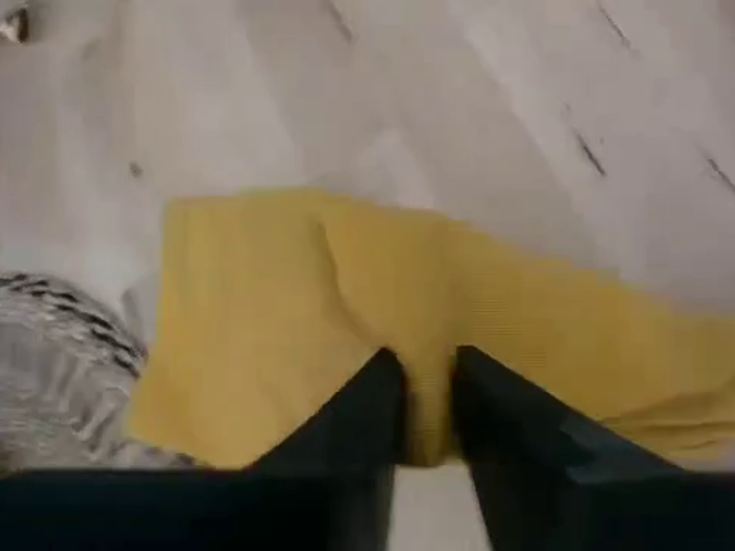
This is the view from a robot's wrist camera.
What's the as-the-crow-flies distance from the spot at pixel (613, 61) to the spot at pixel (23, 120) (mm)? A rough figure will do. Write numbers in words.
three hundred fifty-four millimetres
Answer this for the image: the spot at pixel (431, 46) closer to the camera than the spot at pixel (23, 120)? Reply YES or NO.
YES
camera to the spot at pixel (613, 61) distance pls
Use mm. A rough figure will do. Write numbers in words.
one hundred sixty-nine millimetres
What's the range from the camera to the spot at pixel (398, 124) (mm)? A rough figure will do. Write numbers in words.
two hundred four millimetres
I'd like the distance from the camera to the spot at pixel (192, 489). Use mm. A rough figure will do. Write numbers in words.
thirty-four millimetres
